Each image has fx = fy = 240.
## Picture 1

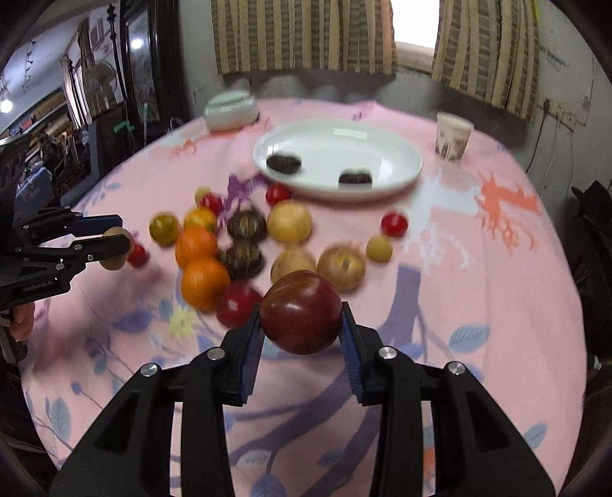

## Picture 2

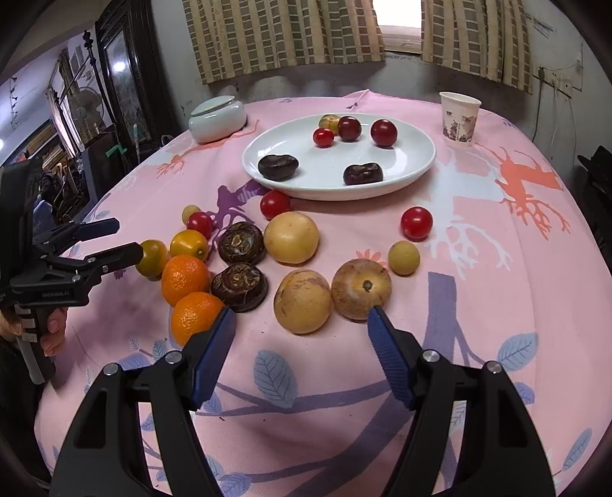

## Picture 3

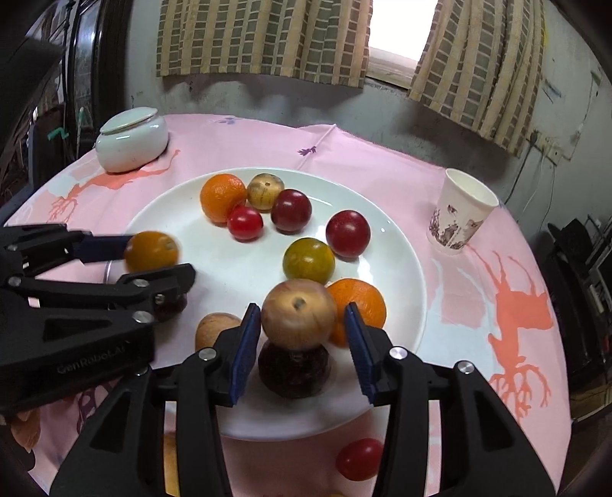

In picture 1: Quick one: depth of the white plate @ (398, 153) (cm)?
Depth: 34 centimetres.
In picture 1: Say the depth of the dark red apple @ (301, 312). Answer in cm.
Estimated at 9 centimetres.
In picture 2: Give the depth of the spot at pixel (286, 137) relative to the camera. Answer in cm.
Approximately 35 centimetres.
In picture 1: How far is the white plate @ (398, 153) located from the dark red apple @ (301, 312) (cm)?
It's about 35 centimetres.
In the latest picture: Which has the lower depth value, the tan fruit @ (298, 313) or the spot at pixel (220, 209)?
Should be the tan fruit @ (298, 313).
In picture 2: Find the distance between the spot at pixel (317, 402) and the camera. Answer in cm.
The camera is 12 centimetres from the spot at pixel (317, 402).
